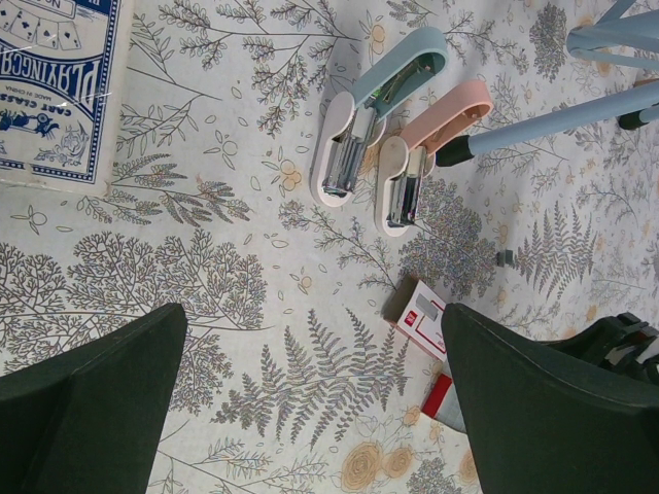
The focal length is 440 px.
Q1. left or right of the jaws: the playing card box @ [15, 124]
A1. Should be left.

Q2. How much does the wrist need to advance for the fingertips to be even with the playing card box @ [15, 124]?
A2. 0.066m or so.

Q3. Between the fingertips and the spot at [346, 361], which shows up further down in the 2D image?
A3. In the 2D image, the spot at [346, 361] appears further down.

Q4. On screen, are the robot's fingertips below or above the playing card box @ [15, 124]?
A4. The robot's fingertips appear below the playing card box @ [15, 124] in the picture.

